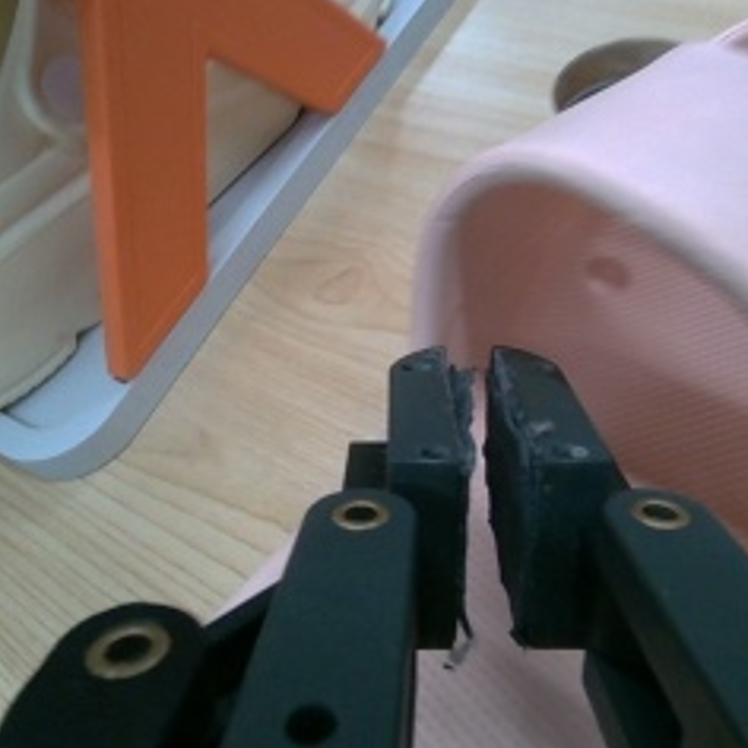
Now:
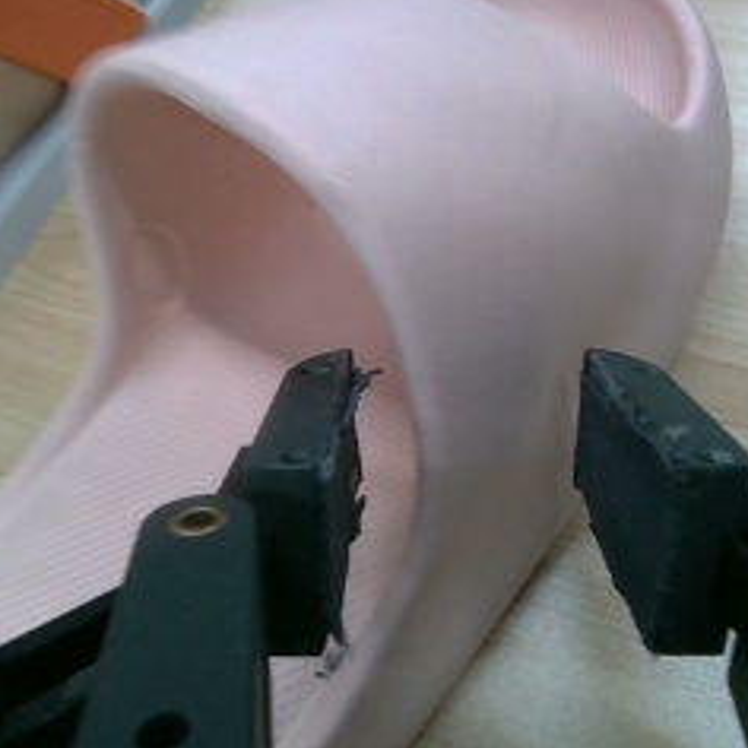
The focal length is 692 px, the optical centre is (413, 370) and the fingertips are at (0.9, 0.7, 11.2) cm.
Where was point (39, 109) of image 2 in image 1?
[281, 128]
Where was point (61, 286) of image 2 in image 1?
[296, 316]
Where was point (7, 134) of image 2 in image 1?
[252, 150]
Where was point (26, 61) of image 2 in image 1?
[287, 85]
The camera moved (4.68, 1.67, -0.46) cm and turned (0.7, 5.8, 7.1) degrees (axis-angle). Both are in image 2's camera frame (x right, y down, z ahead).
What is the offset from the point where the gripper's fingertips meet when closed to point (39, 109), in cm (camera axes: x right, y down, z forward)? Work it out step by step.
Same point in image 1: (281, 128)
Lens distortion: small
With the camera's turn undone = (281, 128) rotated by (-0.7, -5.8, -7.1) degrees = (178, 154)
Parallax in x = 178 − 39 = 139 px
Pixels from centre = 178 − 413 = -235 px
Depth = (focal length × move right − pixels from centre × move ahead) ÷ parallax = (692 × 4.68 − (-235) × (-0.46)) ÷ 139 = (3238.56 − 108.1) ÷ 139 = 3130.46 ÷ 139 = 22.5 cm
Right of the camera ≈ -12.3 cm
Down from the camera ≈ -8.6 cm
Offset = (right, down, depth) − fingertips = (-12.3, -8.6, 22.5) − (0.9, 0.7, 11.2) = (-13.2, -9.3, 11.3) cm
If I closed now, would that point be between the fingertips? no
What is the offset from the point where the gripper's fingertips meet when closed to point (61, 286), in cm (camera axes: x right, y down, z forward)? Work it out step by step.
Same point in image 1: (296, 316)
Lens distortion: small
With the camera's turn undone = (296, 316) rotated by (-0.7, -5.8, -7.1) degrees = (217, 343)
Parallax in x = 217 − 61 = 156 px
Pixels from centre = 217 − 413 = -196 px
Depth = (focal length × move right − pixels from centre × move ahead) ÷ parallax = (692 × 4.68 − (-196) × (-0.46)) ÷ 156 = (3238.56 − 90.16) ÷ 156 = 3148.4 ÷ 156 = 20.2 cm
Right of the camera = (x − centre x) × depth ÷ focal length = (61 − 413) × 20.2 ÷ 692 = -10.3 cm
Down from the camera = (y − centre y) × depth ÷ focal length = (286 − 370) × 20.2 ÷ 692 = -2.5 cm
Offset = (right, down, depth) − fingertips = (-10.3, -2.5, 20.2) − (0.9, 0.7, 11.2) = (-11.2, -3.2, 9.0) cm
If I closed now, would that point be between the fingertips? no
